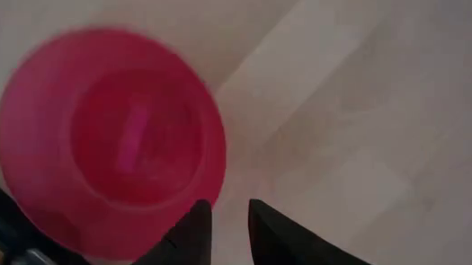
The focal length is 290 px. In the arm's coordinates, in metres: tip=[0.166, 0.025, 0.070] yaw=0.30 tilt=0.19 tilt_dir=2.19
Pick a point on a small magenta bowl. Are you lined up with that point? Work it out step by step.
Small magenta bowl: pixel (110, 141)
Going straight down, the gripper lands at: (229, 167)
Error right in the image ~ -0.079 m
Error up in the image ~ 0.018 m
Image right, in the arm's axes = (cos(yaw), sin(yaw)) = (cos(0.30), sin(0.30)) = (0.955, 0.296)
Image up, in the arm's axes = (-sin(yaw), cos(yaw)) = (-0.296, 0.955)
Move = error right * image right + error up * image up = -0.079 * (0.955, 0.296) + 0.018 * (-0.296, 0.955) = (-0.081, -0.006) m
Target = tip + move = (0.166, 0.025) + (-0.081, -0.006) = (0.085, 0.019) m
Length of the move = sqrt((-0.081)**2 + (-0.006)**2) = 0.081 m
Lined up (within 0.02 m)? 0.081 >= 0.02, so no
